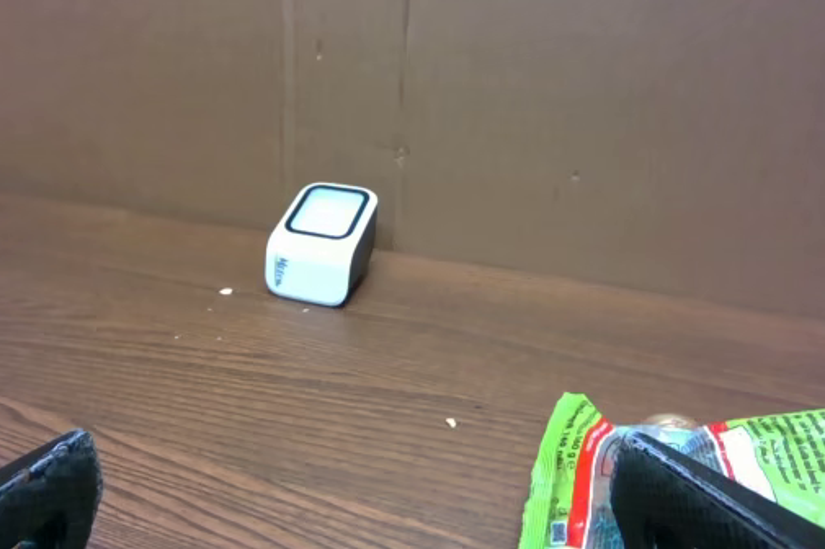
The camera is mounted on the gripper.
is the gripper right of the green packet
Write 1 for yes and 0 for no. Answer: 0
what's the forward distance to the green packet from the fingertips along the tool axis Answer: 10.8 cm or so.
